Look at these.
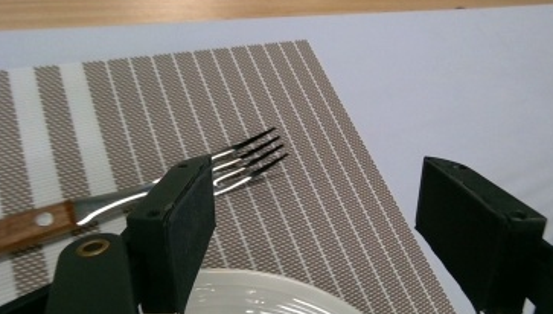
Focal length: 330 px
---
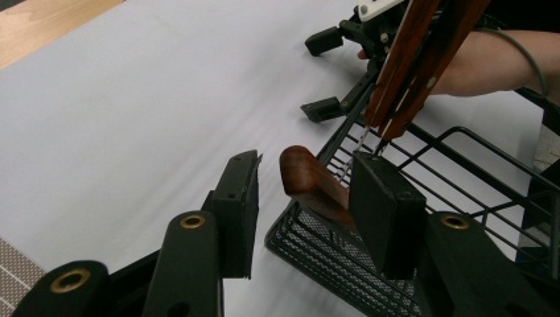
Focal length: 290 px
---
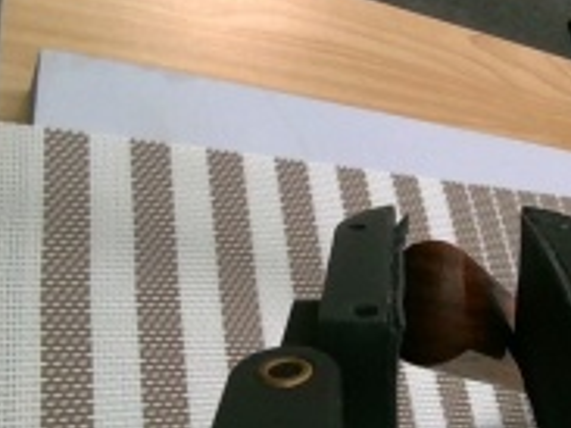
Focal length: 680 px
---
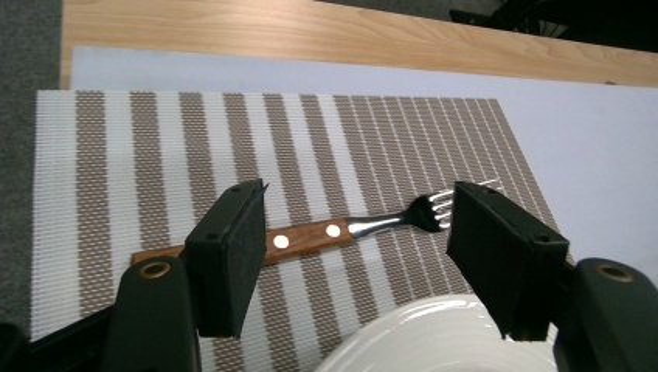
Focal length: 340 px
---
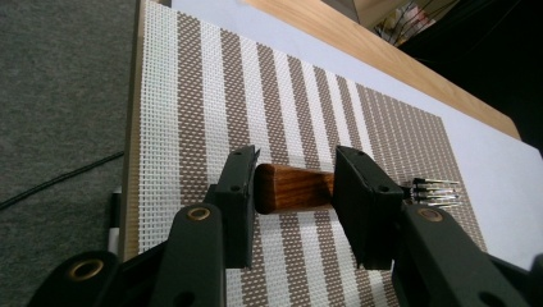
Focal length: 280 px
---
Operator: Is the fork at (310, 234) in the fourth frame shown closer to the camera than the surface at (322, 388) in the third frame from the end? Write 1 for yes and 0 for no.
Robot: 0
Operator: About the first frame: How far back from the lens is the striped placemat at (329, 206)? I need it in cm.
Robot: 19.5 cm
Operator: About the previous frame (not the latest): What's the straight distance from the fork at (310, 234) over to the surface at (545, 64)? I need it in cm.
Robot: 36.7 cm
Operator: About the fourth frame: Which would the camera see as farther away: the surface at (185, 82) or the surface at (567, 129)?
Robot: the surface at (567, 129)
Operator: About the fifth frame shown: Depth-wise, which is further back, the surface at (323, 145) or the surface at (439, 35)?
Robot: the surface at (439, 35)
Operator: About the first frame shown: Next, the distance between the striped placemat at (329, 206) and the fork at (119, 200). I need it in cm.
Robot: 11.2 cm
